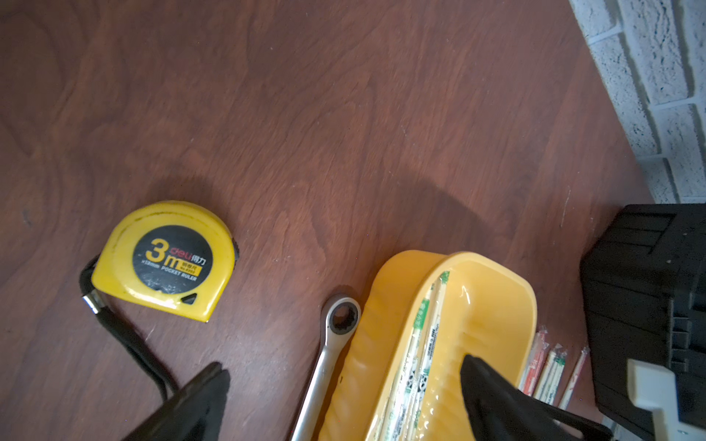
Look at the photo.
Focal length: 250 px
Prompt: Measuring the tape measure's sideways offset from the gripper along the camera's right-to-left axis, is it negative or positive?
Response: positive

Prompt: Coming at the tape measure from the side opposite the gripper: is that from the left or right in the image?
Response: left

